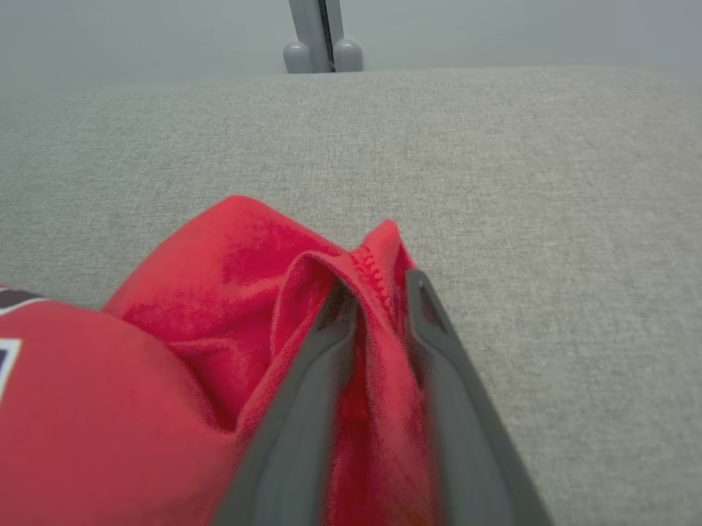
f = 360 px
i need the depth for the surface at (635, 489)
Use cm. about 10.0 cm
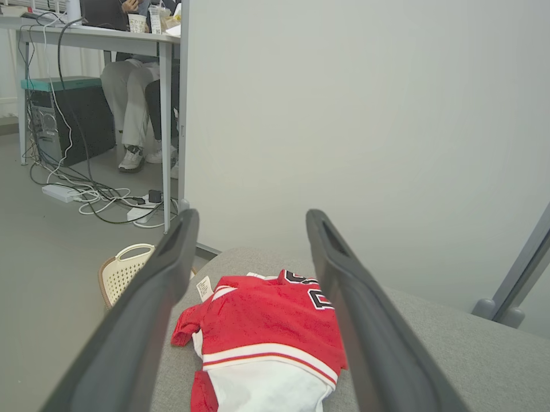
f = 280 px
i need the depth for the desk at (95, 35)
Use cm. about 101.7 cm
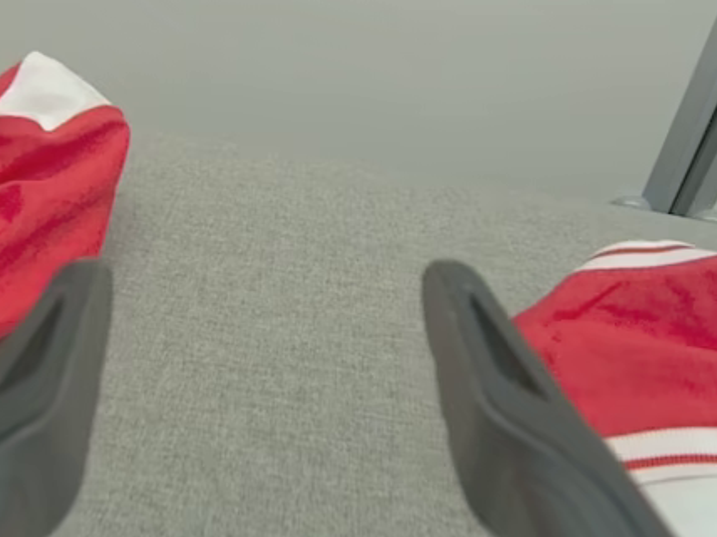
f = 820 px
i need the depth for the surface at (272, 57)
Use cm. about 69.3 cm
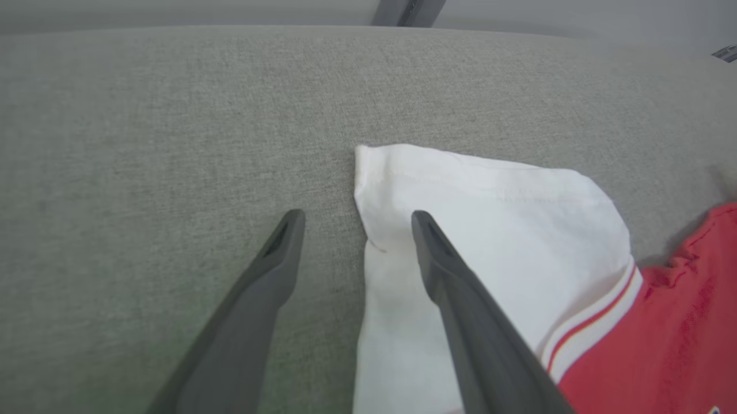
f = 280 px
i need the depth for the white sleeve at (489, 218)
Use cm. about 14.4 cm
